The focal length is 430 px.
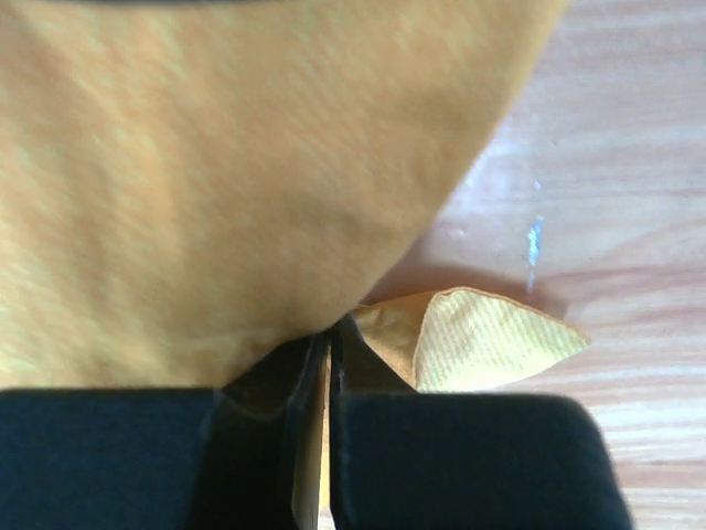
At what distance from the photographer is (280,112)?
0.378 feet

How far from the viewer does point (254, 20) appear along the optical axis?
0.107 m

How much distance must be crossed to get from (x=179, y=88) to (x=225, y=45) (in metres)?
0.017

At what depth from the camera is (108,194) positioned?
125 millimetres

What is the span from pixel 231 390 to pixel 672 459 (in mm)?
188

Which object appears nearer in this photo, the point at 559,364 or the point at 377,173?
the point at 377,173

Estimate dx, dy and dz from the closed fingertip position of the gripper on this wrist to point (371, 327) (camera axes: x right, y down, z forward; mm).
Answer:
(14, 2, -4)

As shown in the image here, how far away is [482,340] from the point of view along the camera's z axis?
139mm

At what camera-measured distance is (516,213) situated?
0.422 feet

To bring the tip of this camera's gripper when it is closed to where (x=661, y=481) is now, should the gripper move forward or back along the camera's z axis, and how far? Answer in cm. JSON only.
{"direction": "forward", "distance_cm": 3.0}

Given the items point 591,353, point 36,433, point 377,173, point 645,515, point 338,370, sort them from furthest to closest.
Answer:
point 645,515 > point 591,353 > point 377,173 > point 338,370 > point 36,433

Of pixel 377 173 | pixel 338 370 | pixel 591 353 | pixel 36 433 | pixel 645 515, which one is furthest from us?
pixel 645 515

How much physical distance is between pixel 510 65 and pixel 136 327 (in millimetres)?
135

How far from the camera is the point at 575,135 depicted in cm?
11.6

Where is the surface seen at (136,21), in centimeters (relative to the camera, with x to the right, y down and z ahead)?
(-5.5, -6.1, 10.9)

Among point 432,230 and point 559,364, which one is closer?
point 432,230

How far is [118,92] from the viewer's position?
0.381ft

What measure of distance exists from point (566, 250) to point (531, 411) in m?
0.115

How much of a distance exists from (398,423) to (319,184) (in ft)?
0.317

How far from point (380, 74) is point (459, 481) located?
10.3cm

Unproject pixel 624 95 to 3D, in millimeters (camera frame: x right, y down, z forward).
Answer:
(72, -43, 110)

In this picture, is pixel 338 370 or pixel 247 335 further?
pixel 247 335

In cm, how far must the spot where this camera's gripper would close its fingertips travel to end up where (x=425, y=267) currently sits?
3.7

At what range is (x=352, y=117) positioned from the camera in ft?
0.378

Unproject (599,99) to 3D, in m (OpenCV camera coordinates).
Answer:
(0.066, -0.043, 0.111)

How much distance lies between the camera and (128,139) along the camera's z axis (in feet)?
0.395

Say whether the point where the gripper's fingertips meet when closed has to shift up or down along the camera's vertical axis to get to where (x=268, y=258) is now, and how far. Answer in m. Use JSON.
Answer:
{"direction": "up", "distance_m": 0.020}
